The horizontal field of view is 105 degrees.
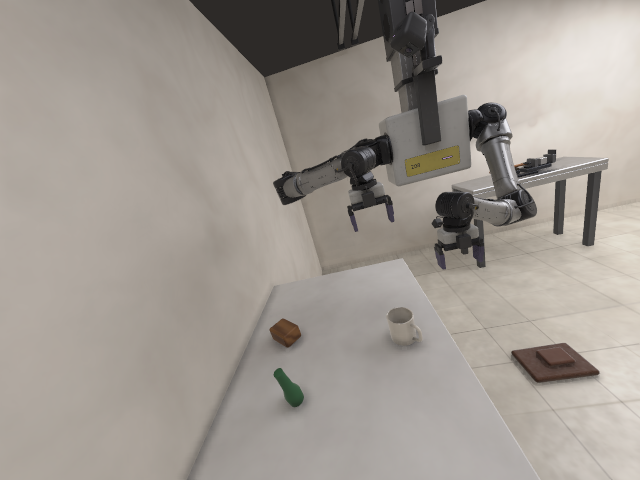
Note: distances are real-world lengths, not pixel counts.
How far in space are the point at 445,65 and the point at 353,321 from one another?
2.850 m

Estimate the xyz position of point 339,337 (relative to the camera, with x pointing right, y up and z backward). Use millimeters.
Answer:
(76, -378, -951)

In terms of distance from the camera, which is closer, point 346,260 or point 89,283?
point 89,283

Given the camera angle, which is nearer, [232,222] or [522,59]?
[232,222]

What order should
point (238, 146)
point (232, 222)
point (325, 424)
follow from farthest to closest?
point (238, 146), point (232, 222), point (325, 424)

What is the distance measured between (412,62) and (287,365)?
1190 mm

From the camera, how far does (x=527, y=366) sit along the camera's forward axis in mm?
1436

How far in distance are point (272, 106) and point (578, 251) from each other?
3.397m

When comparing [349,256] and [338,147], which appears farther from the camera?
[349,256]

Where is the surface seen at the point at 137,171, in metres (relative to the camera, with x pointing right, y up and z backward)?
(-0.521, 0.196, -0.700)

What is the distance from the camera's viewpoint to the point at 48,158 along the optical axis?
491mm

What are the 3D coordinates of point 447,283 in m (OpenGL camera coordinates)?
(1.253, -0.428, -2.409)

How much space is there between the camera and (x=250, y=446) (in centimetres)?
66.0

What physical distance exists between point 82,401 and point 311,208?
2.773 m

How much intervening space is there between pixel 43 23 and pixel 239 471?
113.5cm

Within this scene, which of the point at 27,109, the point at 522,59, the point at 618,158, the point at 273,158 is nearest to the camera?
the point at 27,109

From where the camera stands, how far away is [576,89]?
252.4 centimetres

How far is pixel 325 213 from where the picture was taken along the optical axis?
3129mm

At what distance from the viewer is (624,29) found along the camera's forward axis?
7.674ft

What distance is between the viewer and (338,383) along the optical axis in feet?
2.513

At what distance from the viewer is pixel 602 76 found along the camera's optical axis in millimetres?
2474

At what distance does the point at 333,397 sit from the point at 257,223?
3.416 ft

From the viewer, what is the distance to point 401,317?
88.6 cm
